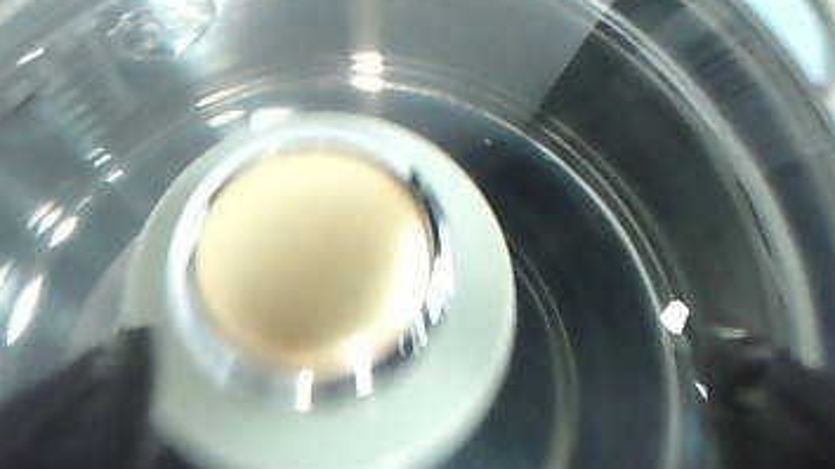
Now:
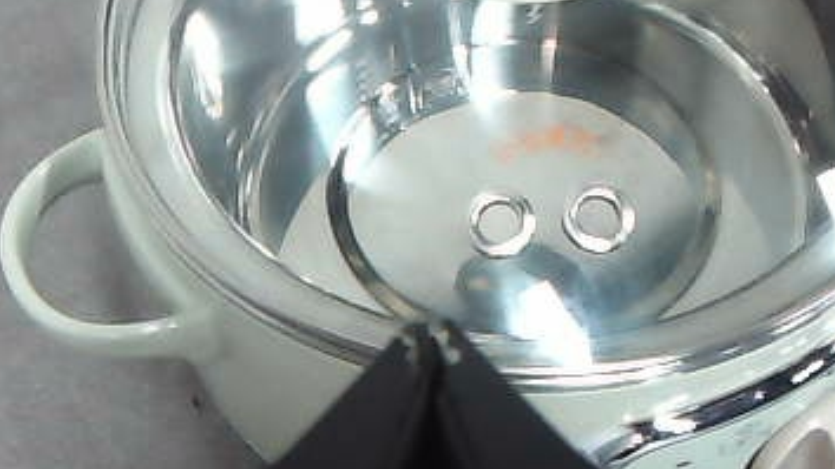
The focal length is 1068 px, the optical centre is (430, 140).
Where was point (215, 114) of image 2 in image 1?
out of view
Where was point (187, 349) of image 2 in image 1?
out of view
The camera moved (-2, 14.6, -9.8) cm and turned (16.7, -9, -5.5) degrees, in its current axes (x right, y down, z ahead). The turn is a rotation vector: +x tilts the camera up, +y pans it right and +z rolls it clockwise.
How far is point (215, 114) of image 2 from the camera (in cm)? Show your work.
In image 1: out of view, so can't triangulate
Depth by eye: about 34.0 cm
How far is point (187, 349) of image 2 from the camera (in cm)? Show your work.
In image 1: out of view, so can't triangulate
Depth by eye: about 27.0 cm
